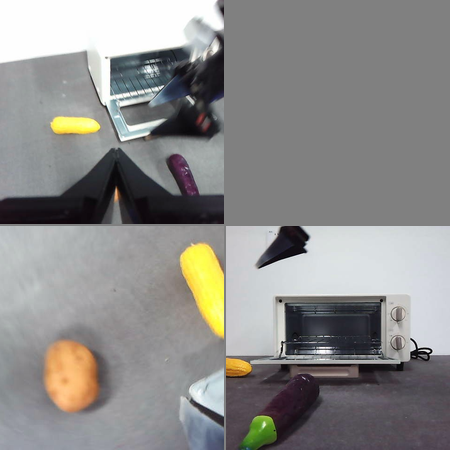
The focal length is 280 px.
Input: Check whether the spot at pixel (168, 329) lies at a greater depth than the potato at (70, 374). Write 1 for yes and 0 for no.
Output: 1
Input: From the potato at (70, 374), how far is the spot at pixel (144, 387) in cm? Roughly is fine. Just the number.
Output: 9
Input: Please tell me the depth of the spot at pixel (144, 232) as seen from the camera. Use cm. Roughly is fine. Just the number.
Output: 45
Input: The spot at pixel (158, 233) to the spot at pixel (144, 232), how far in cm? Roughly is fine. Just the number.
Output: 2
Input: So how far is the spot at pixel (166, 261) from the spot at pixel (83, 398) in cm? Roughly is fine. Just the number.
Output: 23
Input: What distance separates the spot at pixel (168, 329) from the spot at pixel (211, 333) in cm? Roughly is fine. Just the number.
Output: 5
